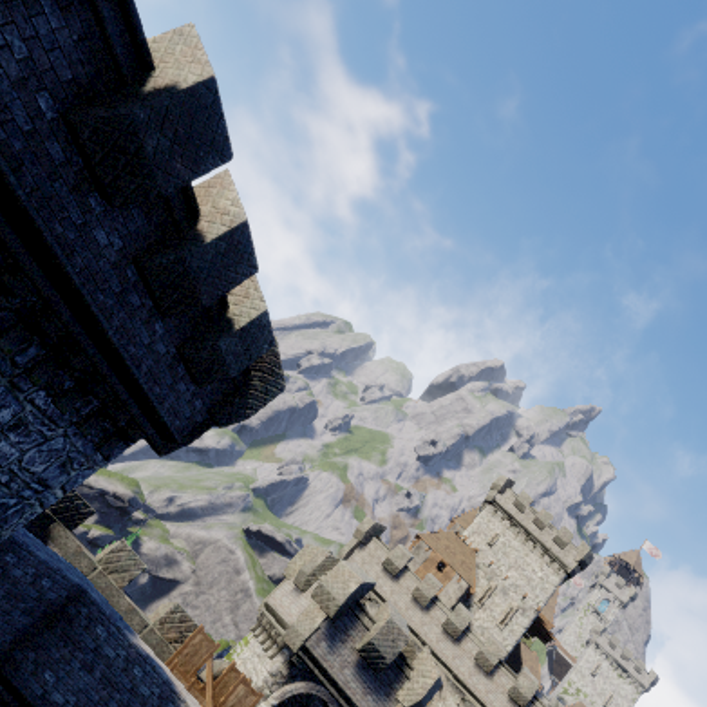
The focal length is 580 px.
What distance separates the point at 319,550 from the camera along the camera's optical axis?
27630 mm

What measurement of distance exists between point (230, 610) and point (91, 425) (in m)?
74.3

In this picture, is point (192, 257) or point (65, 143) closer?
point (65, 143)

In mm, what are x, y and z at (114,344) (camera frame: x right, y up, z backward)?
(-3881, 177, -10177)

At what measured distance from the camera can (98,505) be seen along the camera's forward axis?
7452 centimetres

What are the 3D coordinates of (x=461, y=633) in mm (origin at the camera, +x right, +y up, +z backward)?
(7948, -19835, -41202)

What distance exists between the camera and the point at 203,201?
990 centimetres

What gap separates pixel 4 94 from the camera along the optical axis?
6.60 meters

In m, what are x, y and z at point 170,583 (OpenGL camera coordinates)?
(-24.22, -31.18, -83.95)

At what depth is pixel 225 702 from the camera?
21.8 m

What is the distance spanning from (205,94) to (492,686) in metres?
42.7

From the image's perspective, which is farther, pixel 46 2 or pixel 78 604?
pixel 78 604

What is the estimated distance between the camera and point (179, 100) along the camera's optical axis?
7420 mm

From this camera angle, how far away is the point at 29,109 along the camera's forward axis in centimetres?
687

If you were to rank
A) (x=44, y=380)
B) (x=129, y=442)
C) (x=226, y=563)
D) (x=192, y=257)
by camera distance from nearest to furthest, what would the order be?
(x=192, y=257) → (x=44, y=380) → (x=129, y=442) → (x=226, y=563)

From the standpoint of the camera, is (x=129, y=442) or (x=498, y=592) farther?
(x=498, y=592)

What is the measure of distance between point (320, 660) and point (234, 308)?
57.1 ft

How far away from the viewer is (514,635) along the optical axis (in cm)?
5225

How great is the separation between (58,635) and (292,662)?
937cm

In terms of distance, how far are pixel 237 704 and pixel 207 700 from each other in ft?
4.44

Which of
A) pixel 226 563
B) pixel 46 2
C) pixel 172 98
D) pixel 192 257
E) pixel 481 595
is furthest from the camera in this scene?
pixel 226 563

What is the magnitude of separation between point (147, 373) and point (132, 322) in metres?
1.45

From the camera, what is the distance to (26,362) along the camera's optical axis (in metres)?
9.90
